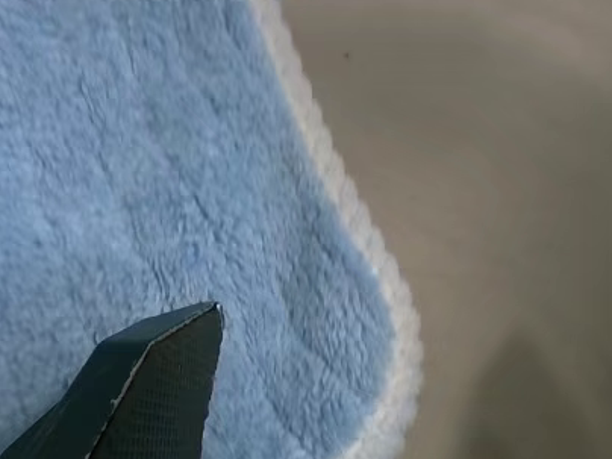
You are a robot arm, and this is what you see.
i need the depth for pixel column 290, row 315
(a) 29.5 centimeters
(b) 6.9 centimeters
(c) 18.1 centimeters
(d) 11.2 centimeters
d
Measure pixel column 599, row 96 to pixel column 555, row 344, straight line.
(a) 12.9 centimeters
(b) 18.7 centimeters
a
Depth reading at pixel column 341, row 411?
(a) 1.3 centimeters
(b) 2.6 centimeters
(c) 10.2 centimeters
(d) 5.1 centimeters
c
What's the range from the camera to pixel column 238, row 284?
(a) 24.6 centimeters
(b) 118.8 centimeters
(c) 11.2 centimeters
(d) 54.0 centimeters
c
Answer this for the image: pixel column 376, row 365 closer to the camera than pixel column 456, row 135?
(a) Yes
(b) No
a
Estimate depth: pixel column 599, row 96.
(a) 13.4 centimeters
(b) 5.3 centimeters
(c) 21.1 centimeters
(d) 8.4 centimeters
c
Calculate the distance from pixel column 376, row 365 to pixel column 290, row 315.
1.9 centimeters
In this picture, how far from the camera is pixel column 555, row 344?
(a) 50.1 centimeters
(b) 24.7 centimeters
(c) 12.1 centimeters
c
